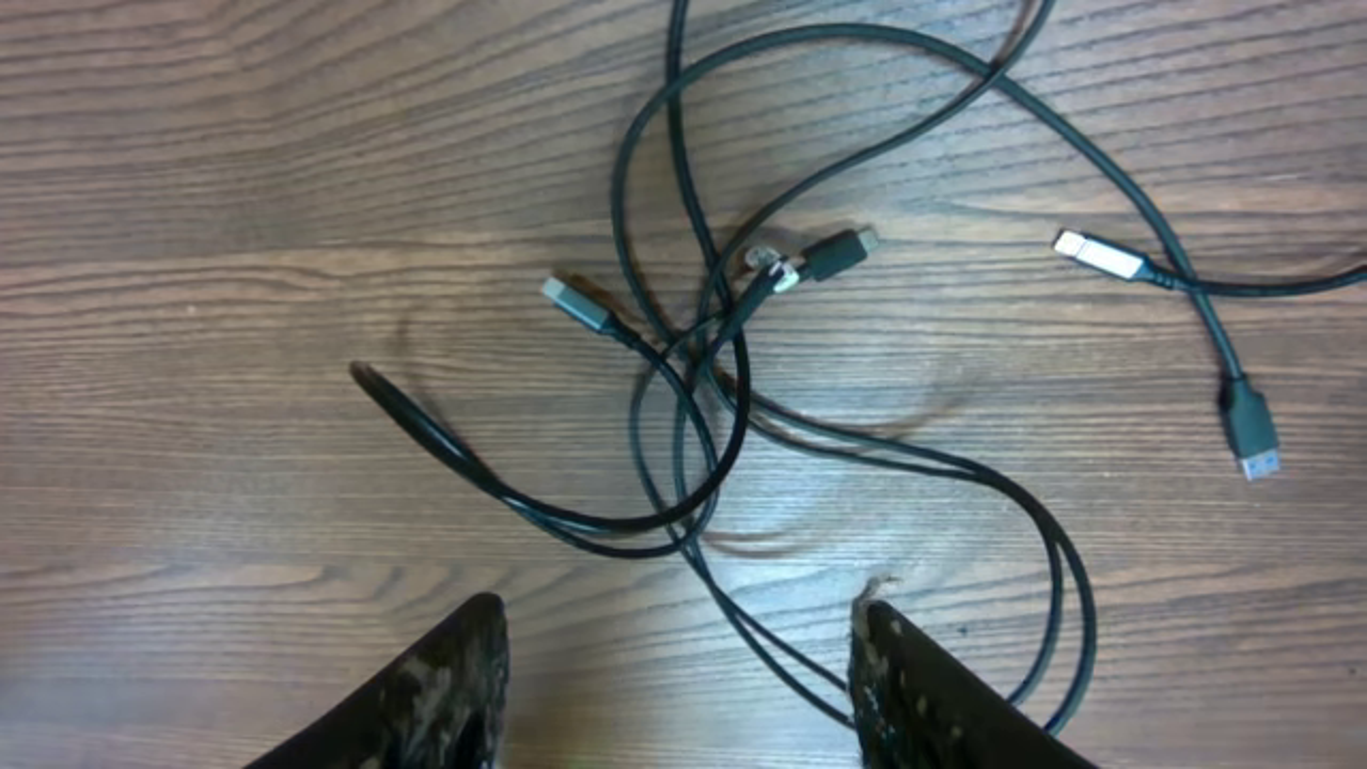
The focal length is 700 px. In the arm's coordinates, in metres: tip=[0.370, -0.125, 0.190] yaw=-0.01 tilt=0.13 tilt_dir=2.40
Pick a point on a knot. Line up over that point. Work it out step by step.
Knot: at (716, 321)
Going straight down, the gripper lands at: (732, 300)
Gap right in the picture ≈ -0.006 m
Gap up in the picture ≈ -0.011 m
Picture right, in the arm's axes = (cos(yaw), sin(yaw)) = (cos(-0.01), sin(-0.01)) = (1.000, -0.010)
Picture up, in the arm's axes = (-sin(yaw), cos(yaw)) = (0.010, 1.000)
Move = gap right × picture right + gap up × picture up = -0.006 × (1.000, -0.010) + (-0.011) × (0.010, 1.000) = (-0.006, -0.011) m
Goal = tip + move = (0.370, -0.125) + (-0.006, -0.011) = (0.364, -0.136) m
Distance to move = √((-0.006)² + (-0.011)²) = 0.013 m
Lined up to begin with (within 0.02 m)? 0.013 < 0.02, so yes
